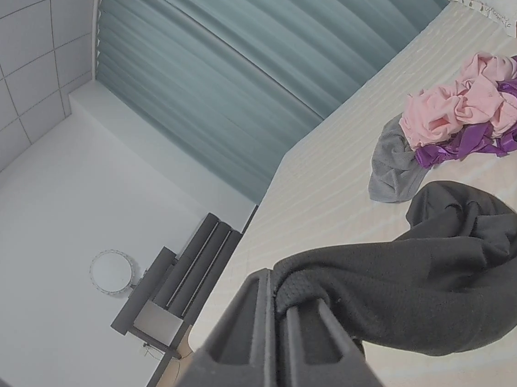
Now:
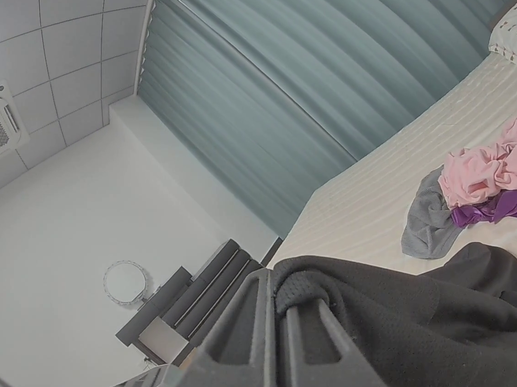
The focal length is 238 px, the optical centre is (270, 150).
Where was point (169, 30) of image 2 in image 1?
[121, 7]
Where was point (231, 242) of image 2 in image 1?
[210, 216]
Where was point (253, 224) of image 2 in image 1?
[229, 195]
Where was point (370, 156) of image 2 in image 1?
[336, 113]
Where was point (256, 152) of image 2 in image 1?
[223, 122]
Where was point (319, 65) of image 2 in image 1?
[278, 26]
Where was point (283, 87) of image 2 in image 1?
[244, 53]
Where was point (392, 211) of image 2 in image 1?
[359, 161]
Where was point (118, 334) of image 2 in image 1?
[113, 325]
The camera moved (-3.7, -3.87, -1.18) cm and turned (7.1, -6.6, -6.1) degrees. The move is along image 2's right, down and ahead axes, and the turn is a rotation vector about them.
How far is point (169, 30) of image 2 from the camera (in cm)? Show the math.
Match in image 1: (121, 7)
Lens distortion: too large to triangulate
Depth ≈ 222.4 cm
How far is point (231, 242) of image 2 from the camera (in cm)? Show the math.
Match in image 1: (210, 216)
Lens distortion: small
Without the rotation = (210, 216) rotated by (-7.1, 6.6, 6.1) degrees = (228, 241)
Disparity in x = 228 − 231 = -3 px, too small to triangulate
Depth ≈ 275.7 cm
